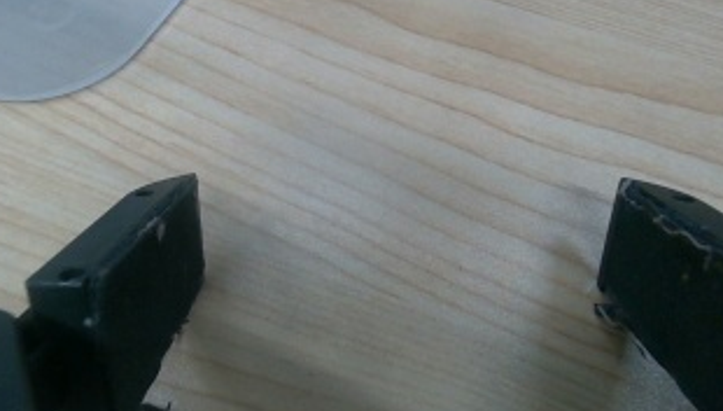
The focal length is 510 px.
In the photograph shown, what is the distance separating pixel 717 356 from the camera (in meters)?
0.072

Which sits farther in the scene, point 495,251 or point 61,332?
point 495,251

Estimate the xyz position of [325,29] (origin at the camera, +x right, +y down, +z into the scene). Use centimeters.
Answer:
(-1.1, -5.4, 15.3)

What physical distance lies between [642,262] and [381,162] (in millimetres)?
69

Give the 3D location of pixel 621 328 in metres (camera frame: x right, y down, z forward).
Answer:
(0.062, 0.029, 0.123)

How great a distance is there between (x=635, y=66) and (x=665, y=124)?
2.0cm

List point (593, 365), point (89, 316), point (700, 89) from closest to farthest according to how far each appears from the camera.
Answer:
point (89, 316), point (593, 365), point (700, 89)

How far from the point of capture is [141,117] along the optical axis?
14.3 centimetres

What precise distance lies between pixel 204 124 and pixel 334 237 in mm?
50

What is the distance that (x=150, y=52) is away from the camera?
0.495 feet

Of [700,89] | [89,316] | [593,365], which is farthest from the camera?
[700,89]

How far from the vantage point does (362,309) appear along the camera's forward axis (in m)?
0.125

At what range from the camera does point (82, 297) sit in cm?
6.3

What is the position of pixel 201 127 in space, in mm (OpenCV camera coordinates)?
(-45, -22, 142)

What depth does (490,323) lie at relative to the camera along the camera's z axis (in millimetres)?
124

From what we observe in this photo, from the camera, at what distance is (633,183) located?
9.5 cm

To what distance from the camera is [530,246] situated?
0.130m

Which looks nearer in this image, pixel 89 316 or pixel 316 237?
pixel 89 316

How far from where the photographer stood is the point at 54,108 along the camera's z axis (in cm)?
14.4

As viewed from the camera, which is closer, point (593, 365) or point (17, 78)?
point (593, 365)

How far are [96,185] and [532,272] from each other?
11.7cm

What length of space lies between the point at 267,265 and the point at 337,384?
0.033 m
